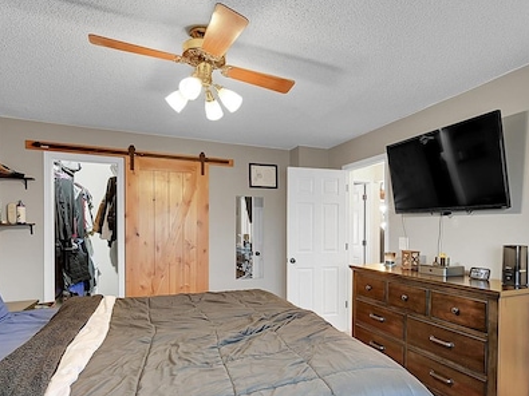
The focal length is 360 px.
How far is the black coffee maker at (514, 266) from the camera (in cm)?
238.9
